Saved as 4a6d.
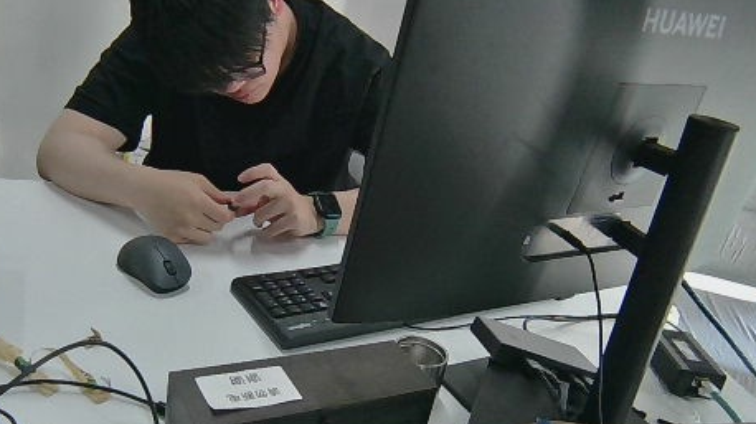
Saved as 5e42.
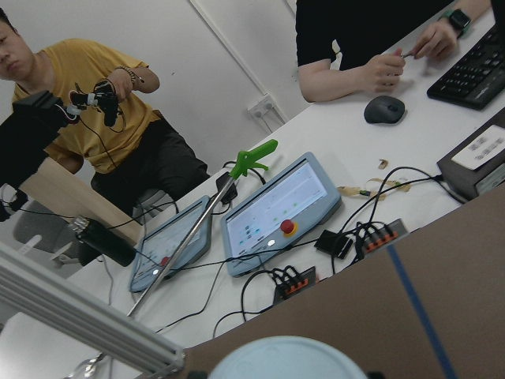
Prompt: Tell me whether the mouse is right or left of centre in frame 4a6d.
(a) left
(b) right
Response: a

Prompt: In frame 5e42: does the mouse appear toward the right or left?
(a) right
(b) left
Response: a

